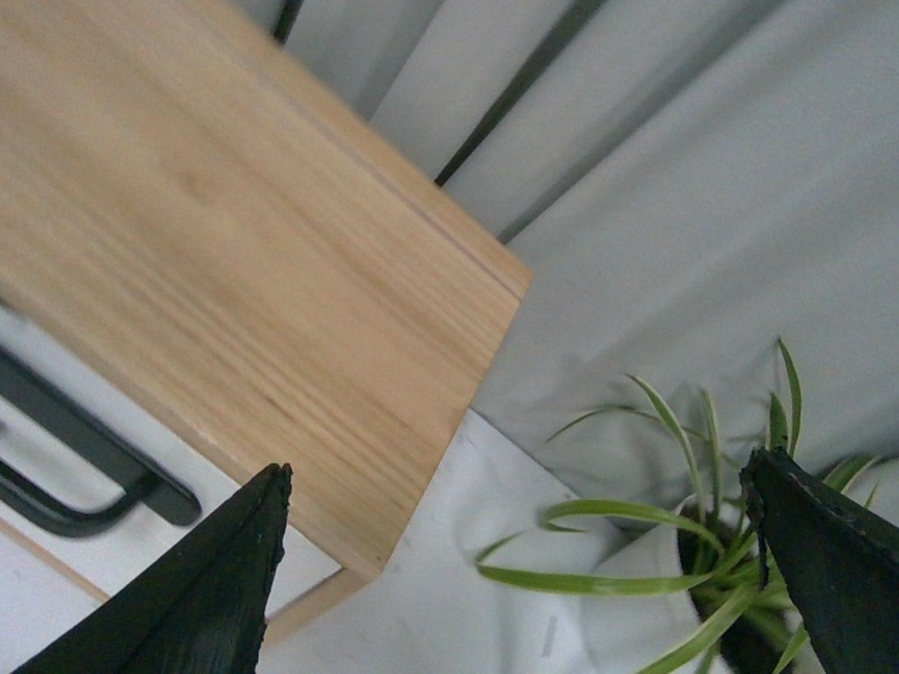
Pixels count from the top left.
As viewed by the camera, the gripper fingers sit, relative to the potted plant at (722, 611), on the left.
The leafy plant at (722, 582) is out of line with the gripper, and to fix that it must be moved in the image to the left.
